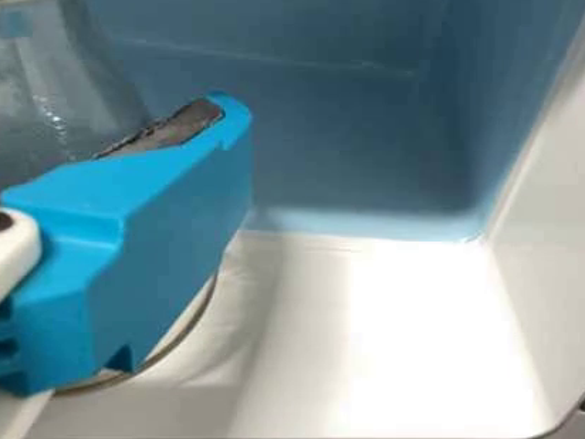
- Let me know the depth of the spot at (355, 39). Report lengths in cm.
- I'd say 31.5 cm.
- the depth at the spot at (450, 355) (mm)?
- 210 mm or so.
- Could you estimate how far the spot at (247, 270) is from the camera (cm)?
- I'd say 22.4 cm.
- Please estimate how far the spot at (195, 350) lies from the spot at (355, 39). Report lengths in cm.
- Roughly 18.7 cm.
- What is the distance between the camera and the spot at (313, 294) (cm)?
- Maybe 22.1 cm.
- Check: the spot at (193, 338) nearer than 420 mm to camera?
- yes
